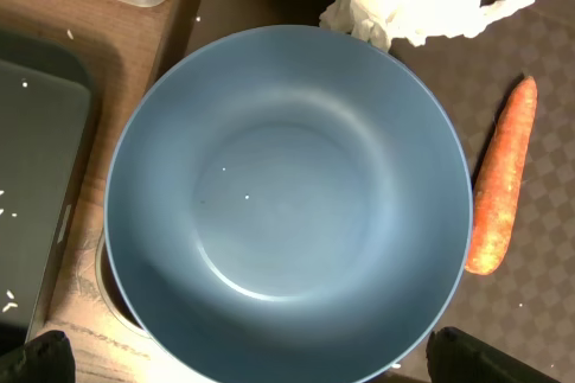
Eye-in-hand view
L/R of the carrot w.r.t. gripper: right
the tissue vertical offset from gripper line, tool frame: 7.5 cm up
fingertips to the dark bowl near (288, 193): 16.6 cm
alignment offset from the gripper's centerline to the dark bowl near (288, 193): 2.7 cm right, 2.7 cm down
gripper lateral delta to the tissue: 8.0 cm right
